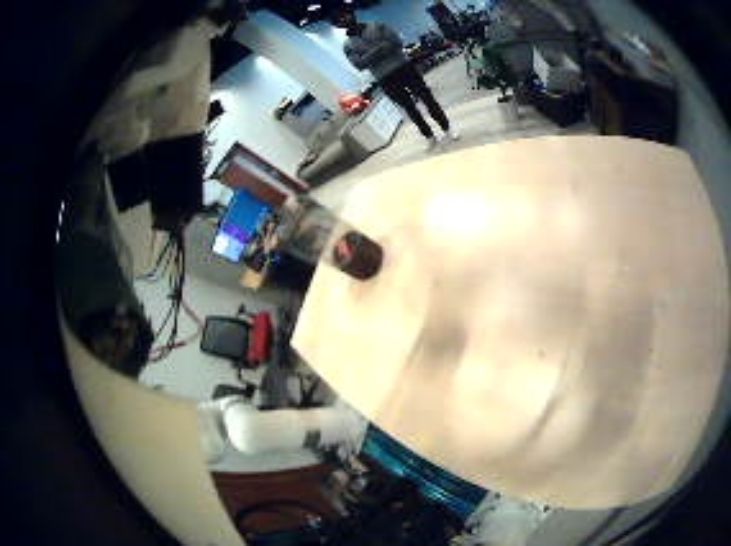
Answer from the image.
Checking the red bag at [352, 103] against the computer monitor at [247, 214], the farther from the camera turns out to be the red bag.
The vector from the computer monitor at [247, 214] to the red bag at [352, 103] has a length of 213.3 cm.
